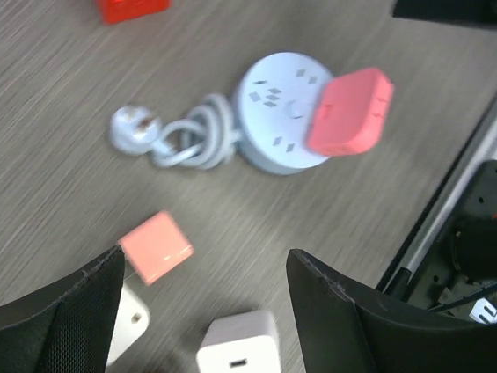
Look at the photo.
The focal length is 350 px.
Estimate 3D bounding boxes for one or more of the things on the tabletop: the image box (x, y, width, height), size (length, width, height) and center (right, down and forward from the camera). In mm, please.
pink sticky note: [306, 68, 87, 89], [65, 34, 85], [70, -52, 297] mm
white round power strip: [234, 52, 99, 123], [102, 81, 33], [23, -62, 310] mm

